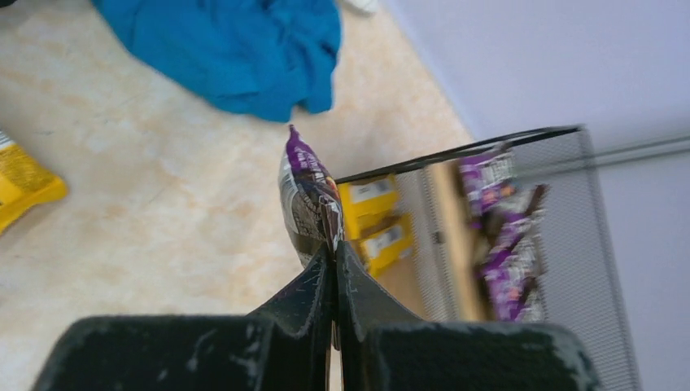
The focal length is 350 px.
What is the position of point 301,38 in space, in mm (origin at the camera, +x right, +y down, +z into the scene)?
(-46, -168, 370)

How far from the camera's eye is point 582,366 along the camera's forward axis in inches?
1.22

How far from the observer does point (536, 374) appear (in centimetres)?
3.0

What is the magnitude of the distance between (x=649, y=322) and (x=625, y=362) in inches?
7.69

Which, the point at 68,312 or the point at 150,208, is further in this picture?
the point at 150,208

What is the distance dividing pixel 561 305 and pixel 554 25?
1.410 ft

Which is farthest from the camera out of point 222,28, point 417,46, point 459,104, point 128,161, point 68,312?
point 459,104

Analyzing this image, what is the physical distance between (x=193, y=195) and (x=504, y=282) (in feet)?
0.954

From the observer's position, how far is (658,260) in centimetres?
52.3

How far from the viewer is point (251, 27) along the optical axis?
1.081 ft

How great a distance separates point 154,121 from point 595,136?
0.739 metres

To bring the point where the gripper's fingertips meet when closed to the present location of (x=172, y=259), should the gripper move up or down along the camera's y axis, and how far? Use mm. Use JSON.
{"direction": "down", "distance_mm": 33}

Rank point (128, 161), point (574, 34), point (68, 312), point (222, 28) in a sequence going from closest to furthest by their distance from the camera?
point (68, 312)
point (128, 161)
point (222, 28)
point (574, 34)

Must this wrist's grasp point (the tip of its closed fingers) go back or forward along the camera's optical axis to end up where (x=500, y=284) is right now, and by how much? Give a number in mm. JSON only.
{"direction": "forward", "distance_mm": 156}

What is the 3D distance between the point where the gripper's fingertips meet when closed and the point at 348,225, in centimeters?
25.4

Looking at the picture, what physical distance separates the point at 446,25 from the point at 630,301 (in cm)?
52.2

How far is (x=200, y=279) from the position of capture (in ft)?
1.037

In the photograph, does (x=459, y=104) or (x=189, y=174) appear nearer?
(x=189, y=174)

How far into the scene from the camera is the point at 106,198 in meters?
0.275

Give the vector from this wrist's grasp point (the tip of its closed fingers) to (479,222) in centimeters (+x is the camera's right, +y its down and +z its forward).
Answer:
(12.3, 0.2, 16.2)

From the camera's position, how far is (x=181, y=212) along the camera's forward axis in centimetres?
31.3

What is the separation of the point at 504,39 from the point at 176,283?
606mm

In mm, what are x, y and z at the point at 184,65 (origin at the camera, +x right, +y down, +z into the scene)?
(-138, -114, 300)

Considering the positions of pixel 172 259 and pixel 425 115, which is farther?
pixel 425 115

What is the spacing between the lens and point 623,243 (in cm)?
56.8

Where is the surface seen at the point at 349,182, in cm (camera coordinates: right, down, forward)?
(0.5, -1.7, 40.7)

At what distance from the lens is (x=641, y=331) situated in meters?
0.485
